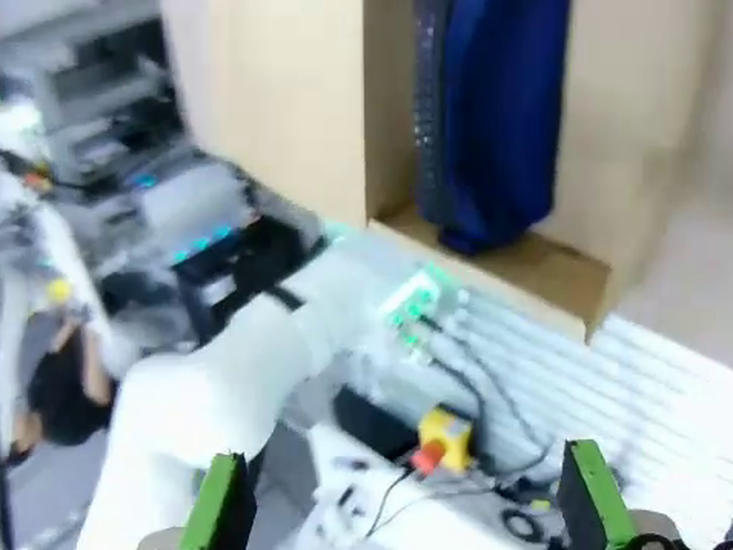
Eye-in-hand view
The spot at pixel (x=51, y=94) is at a depth of 172.7 cm.
The actual distance between the larger box at (x=281, y=79) and the navy pouch at (x=503, y=79) is close to 17.0 cm.
From the viewpoint of this photo, the navy pouch at (x=503, y=79) is 31.5 cm away.
The distance from the camera to the larger box at (x=281, y=79) minus the distance to the spot at pixel (x=607, y=162) comes out to 5.8 cm.
Looking through the camera, the spot at pixel (x=28, y=248) is about 256.2 cm away.
Measured from the camera, the spot at pixel (x=108, y=89) is 196.3 cm away.
